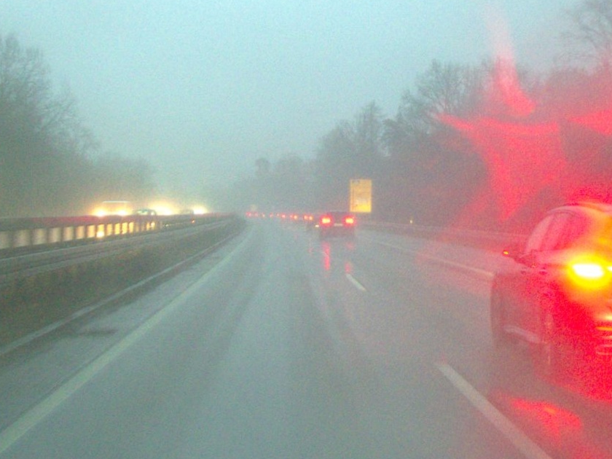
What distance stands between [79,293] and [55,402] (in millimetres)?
9478

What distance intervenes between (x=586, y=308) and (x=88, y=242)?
54.7 feet

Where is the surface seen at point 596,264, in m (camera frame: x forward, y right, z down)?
(9.02, 2.23, 0.26)

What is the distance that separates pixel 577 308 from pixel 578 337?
0.96 feet

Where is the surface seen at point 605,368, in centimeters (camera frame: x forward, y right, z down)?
(899, 229, 101)

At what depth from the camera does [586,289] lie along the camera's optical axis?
359 inches

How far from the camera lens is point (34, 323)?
46.9 ft

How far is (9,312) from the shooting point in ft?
49.8

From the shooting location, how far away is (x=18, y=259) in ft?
57.6

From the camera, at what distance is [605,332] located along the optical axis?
9026 mm

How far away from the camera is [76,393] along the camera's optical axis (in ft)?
33.1

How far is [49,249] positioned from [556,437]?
13.8 meters

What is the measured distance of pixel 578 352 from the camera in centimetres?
889

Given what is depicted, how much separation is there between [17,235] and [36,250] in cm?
134

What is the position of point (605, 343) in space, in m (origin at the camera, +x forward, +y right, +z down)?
(8.99, 2.29, 0.83)

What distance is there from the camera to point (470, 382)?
10.9 m

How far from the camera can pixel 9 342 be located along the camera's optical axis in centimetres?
1270
